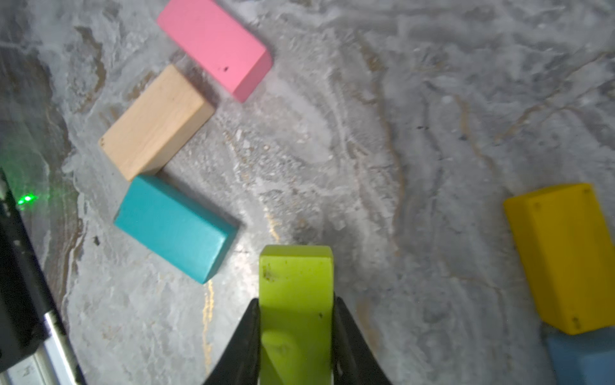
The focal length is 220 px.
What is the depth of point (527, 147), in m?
0.113
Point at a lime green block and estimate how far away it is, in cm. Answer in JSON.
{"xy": [297, 276], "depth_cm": 7.7}
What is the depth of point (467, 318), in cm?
11.2
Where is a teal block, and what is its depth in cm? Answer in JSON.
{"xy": [176, 226], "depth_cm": 11.2}
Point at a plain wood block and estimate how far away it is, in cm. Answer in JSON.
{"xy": [156, 122], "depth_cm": 11.5}
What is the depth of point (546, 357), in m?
0.109
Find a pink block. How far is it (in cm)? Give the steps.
Position in the image: (215, 47)
Edges: (196, 62), (236, 20)
Size in pixels = sqrt((236 - 196)^2 + (62 - 20)^2) = 58 px
Real size: about 2.9 cm
Distance from the camera = focal length * real size / size in pixels = 220 * 2.9 / 58 = 11.0 cm
